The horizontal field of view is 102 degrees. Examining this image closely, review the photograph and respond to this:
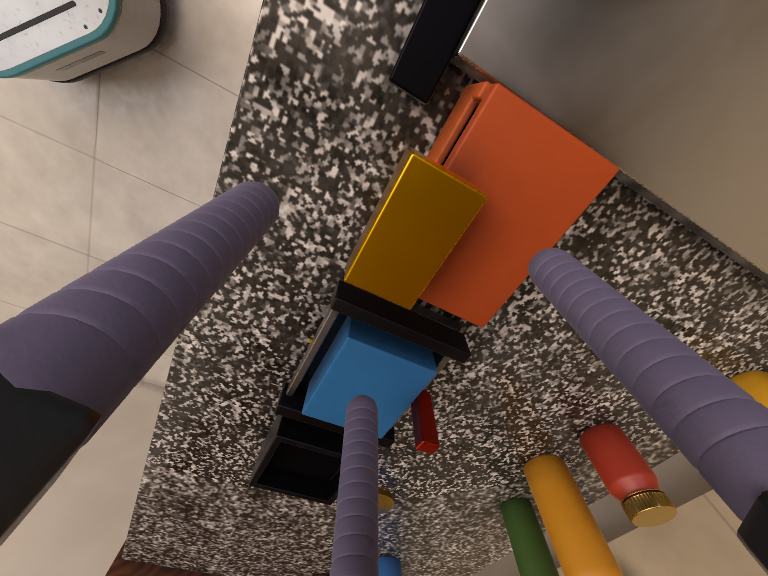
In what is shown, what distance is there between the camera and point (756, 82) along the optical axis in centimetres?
19.7

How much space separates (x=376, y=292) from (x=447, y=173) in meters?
0.081

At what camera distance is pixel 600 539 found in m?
0.362

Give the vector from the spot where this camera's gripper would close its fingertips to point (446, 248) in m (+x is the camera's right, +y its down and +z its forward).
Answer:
(0.034, -0.029, 0.043)

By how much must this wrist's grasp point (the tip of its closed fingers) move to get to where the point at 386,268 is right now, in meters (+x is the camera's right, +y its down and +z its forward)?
(-0.002, -0.017, 0.049)

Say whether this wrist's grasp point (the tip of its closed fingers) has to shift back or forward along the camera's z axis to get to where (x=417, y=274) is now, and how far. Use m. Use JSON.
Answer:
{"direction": "forward", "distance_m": 0.051}

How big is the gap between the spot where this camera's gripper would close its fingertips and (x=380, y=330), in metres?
0.153

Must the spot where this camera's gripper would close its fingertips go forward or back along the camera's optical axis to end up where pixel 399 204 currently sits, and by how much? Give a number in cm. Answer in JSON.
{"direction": "forward", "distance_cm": 2.9}

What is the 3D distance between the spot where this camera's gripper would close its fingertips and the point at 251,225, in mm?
71

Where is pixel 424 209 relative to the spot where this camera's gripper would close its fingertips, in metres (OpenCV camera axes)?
(0.019, -0.049, 0.031)

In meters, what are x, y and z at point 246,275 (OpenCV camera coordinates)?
(-0.130, -0.012, 0.296)

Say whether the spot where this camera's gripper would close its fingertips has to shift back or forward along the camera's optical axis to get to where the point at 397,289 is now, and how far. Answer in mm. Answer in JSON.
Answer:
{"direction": "forward", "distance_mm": 57}

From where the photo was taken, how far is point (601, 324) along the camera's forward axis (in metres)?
0.087

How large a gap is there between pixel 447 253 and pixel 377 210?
48 mm

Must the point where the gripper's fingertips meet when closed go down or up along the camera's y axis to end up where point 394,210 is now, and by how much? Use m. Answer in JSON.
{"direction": "up", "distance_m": 0.048}

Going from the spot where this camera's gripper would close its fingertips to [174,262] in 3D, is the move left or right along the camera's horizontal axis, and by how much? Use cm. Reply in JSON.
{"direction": "left", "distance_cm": 4.2}

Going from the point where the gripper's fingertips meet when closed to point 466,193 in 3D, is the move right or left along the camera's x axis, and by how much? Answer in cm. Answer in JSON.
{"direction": "right", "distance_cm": 4.1}

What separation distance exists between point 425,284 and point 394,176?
0.067m

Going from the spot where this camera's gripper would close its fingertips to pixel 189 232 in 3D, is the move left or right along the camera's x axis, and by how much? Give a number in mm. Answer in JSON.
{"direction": "left", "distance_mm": 45}

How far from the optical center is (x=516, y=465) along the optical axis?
1.526 ft
